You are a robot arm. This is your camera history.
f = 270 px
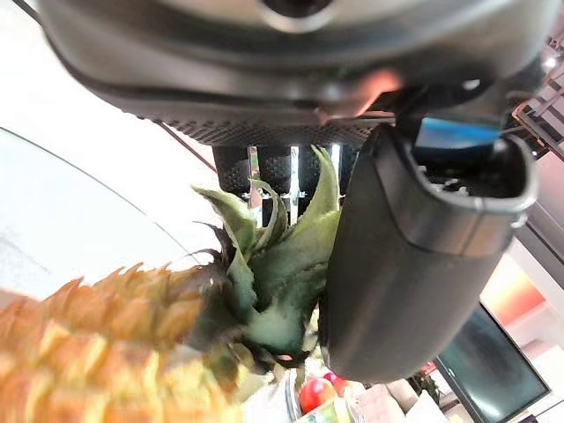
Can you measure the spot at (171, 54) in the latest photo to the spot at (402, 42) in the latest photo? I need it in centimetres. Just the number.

3.8

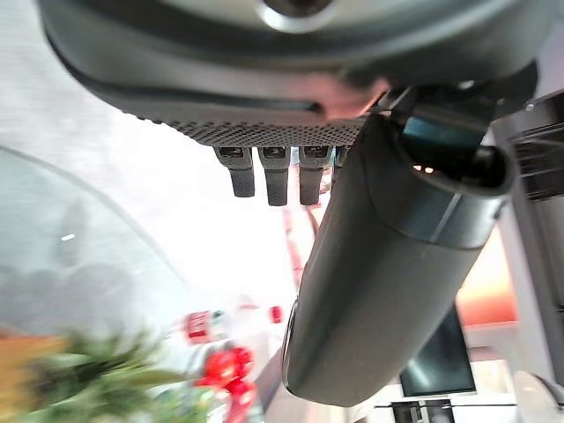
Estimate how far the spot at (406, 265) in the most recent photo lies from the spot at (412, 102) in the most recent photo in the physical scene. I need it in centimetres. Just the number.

3.3

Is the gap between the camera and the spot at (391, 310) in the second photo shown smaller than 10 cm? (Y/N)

Y.

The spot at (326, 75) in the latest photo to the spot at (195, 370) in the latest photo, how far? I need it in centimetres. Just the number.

57.2

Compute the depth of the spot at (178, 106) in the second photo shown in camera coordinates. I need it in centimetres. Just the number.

6.0

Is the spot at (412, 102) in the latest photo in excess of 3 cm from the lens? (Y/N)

Y.

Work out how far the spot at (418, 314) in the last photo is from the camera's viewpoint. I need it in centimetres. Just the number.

6.5

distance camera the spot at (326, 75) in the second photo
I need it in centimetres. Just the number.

4.8

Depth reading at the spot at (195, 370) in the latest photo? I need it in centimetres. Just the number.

49.6

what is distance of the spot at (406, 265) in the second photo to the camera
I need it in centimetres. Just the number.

5.7

